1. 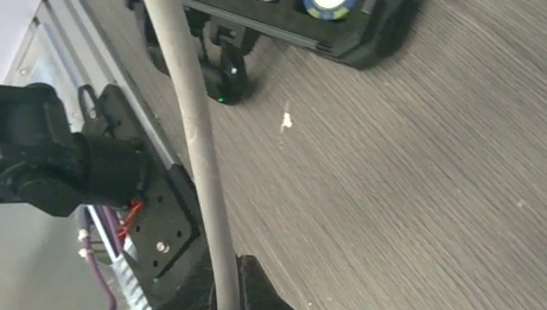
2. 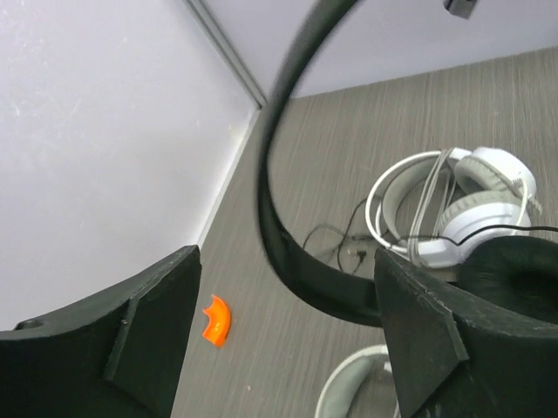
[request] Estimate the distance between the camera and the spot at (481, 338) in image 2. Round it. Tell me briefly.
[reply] 6 cm.
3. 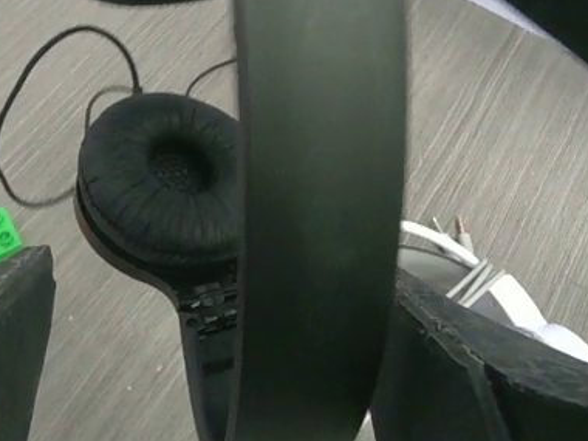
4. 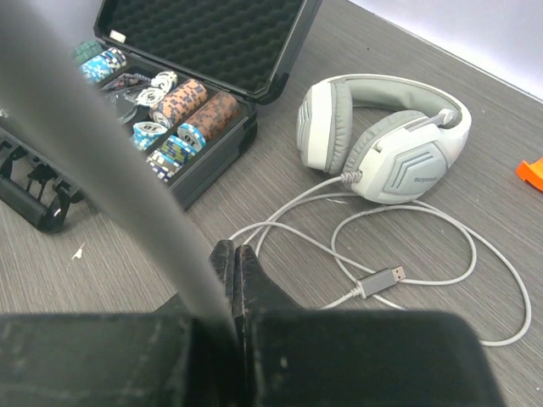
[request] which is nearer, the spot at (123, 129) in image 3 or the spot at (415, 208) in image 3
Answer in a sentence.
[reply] That would be the spot at (123, 129) in image 3.
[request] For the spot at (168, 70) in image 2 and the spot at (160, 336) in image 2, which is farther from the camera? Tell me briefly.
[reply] The spot at (168, 70) in image 2.
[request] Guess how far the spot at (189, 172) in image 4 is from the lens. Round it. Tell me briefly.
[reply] 39 cm, roughly.
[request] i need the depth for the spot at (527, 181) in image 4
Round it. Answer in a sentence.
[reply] It's roughly 44 cm from the lens.
